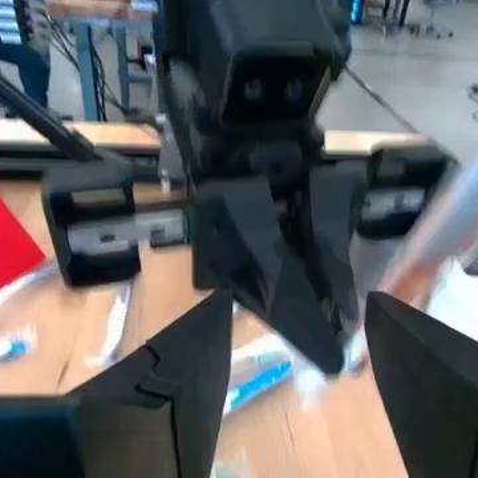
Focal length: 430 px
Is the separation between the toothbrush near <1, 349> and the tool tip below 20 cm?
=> No
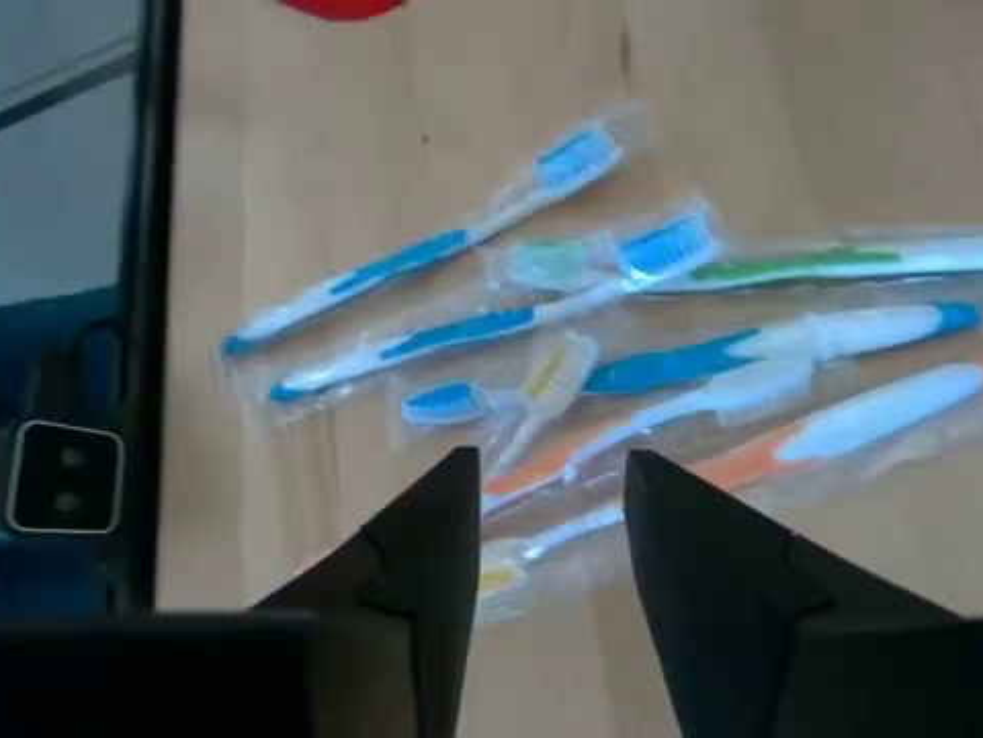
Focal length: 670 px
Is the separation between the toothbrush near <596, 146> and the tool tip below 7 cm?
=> No
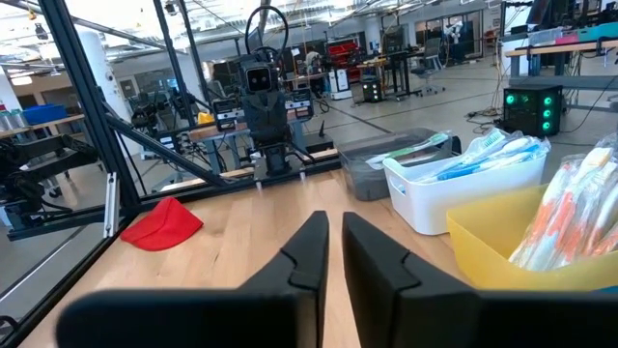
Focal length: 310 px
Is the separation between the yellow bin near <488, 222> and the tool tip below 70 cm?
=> Yes
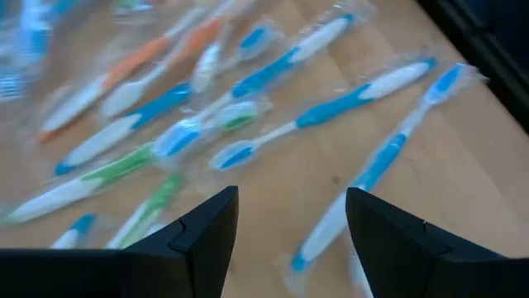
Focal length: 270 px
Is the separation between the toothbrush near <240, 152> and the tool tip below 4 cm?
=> No
